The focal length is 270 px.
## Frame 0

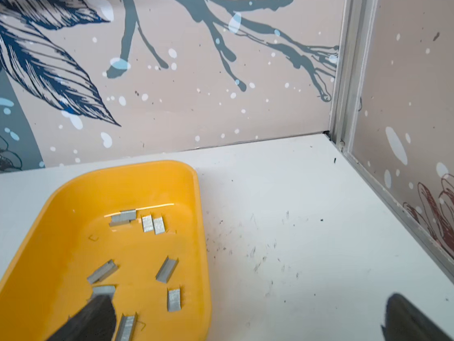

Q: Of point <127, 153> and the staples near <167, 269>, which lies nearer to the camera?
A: the staples near <167, 269>
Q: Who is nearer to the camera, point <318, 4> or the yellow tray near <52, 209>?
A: the yellow tray near <52, 209>
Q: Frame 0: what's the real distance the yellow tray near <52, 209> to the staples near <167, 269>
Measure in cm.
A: 13.9 centimeters
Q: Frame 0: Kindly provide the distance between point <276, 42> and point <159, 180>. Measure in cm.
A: 29.9 centimeters
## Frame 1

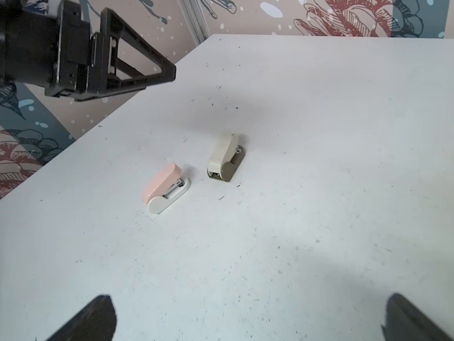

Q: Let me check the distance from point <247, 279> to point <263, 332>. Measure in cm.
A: 4.8 centimeters
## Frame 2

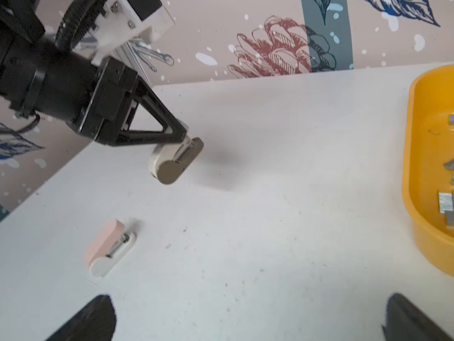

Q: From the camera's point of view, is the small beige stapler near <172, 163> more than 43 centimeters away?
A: no
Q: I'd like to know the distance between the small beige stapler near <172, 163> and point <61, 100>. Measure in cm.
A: 11.6 centimeters
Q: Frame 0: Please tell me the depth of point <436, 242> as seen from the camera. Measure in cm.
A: 36.1 centimeters
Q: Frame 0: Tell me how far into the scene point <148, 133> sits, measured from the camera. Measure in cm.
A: 52.6 centimeters
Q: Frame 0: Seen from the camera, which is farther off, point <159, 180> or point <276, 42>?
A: point <276, 42>
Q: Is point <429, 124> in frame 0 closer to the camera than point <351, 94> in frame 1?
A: yes
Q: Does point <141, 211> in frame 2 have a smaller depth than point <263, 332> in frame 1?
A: no
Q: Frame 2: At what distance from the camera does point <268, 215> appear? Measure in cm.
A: 34.8 centimeters
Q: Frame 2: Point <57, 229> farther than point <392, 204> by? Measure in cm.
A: 21.2 centimeters
